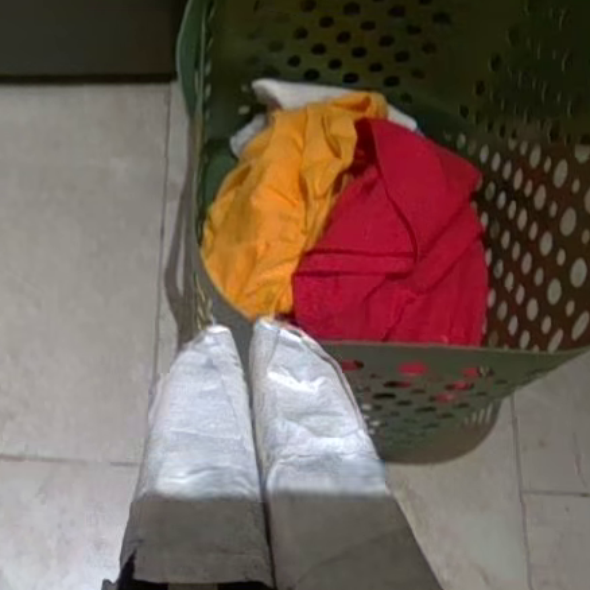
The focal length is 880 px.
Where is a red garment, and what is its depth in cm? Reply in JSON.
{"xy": [388, 284], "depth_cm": 69.3}
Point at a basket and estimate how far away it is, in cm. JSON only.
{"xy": [442, 4], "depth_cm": 72.2}
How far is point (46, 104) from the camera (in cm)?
89.5
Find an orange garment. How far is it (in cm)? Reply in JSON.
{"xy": [274, 200], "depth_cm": 71.1}
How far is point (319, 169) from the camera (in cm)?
71.2
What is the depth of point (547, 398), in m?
0.826
